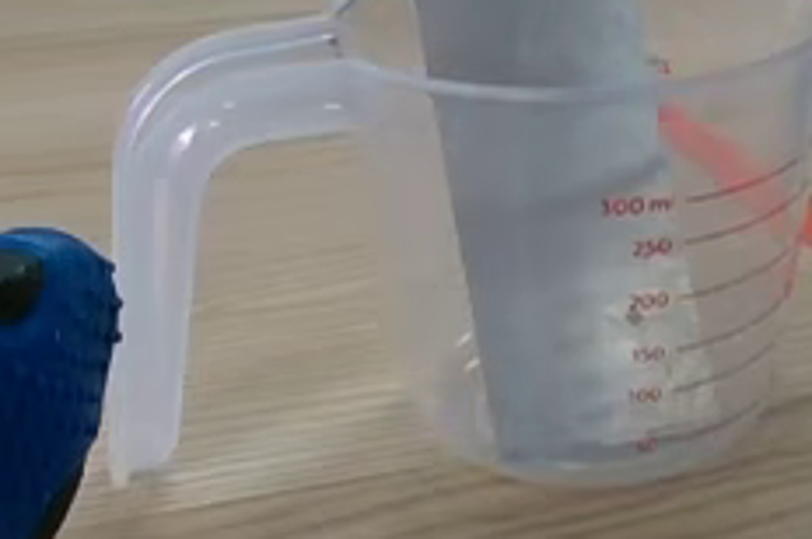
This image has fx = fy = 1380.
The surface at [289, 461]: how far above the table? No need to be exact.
roughly 0 mm
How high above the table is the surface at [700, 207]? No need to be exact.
roughly 65 mm
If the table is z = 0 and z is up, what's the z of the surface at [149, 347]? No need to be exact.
roughly 29 mm
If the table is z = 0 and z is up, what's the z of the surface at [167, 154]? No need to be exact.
roughly 67 mm
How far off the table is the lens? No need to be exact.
roughly 152 mm
